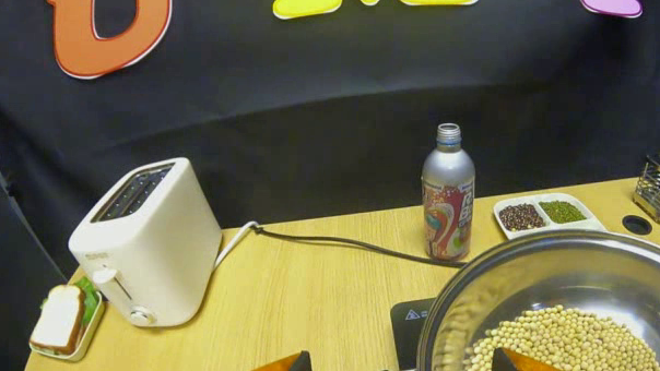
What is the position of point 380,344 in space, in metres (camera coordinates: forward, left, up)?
(0.309, -0.044, -0.177)

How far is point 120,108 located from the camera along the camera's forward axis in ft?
1.740

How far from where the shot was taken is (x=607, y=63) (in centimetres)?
47.9

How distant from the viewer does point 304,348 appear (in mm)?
323

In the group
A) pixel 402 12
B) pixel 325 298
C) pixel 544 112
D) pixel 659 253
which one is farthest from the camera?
pixel 544 112

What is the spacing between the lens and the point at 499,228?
0.422m

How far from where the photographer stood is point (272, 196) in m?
0.627

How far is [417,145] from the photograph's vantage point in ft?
1.916

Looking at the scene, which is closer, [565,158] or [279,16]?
[279,16]

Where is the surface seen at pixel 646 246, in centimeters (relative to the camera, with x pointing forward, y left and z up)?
(19.9, -26.1, -5.4)

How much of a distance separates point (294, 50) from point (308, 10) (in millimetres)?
77

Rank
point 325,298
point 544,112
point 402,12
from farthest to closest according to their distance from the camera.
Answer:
point 544,112
point 402,12
point 325,298

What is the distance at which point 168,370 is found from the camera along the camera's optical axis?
0.312 m

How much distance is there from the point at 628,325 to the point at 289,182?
1.799 feet

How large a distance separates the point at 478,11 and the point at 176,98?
0.517m

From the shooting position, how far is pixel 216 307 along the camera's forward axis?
39.6 cm

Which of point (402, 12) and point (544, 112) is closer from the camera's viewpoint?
point (402, 12)

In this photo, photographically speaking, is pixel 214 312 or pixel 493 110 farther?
pixel 493 110

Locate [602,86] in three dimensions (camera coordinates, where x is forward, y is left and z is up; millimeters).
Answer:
(505, -512, 240)

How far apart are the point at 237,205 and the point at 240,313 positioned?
0.953ft

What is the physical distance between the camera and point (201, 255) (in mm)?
434

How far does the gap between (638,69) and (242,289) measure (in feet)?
2.749

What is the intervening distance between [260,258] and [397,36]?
1.400 ft
